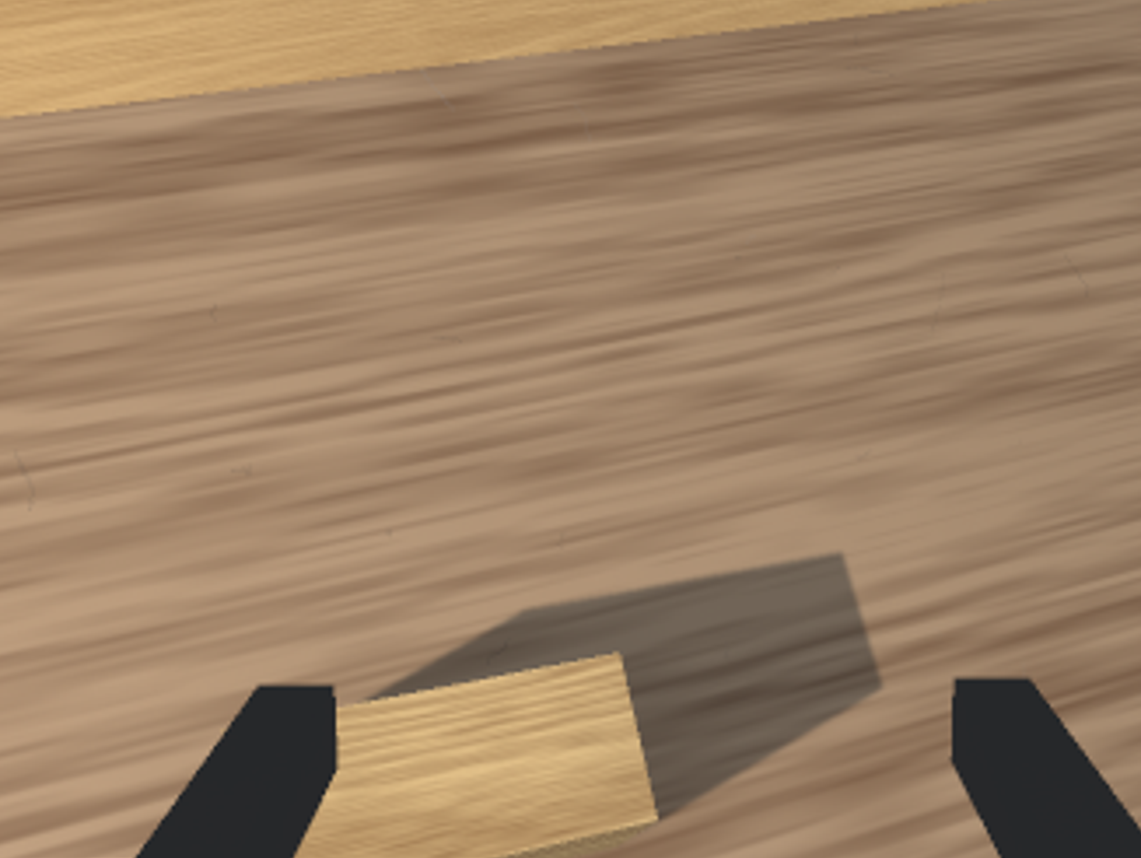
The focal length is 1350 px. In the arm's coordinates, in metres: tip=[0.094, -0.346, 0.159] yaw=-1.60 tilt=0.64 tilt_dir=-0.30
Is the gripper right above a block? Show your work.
Block: at (470, 786)
Where the gripper would land if lowered straight down: (535, 832)
Error right in the picture: about -0.012 m
Error up in the picture: about 0.008 m
Picture right, in the arm's axes = (cos(yaw), sin(yaw)) = (cos(-1.60), sin(-1.60)) = (-0.029, -1.000)
Picture up, in the arm's axes = (-sin(yaw), cos(yaw)) = (1.000, -0.029)
Move = error right * picture right + error up * picture up = -0.012 * (-0.029, -1.000) + 0.008 * (1.000, -0.029) = (0.008, 0.012) m
New position = tip + move = (0.094, -0.346) + (0.008, 0.012) = (0.102, -0.334) m
Length of the move = sqrt(0.008^2 + 0.012^2) = 0.014 m
Lined up (within 0.02 m)? 0.014 < 0.02, so yes
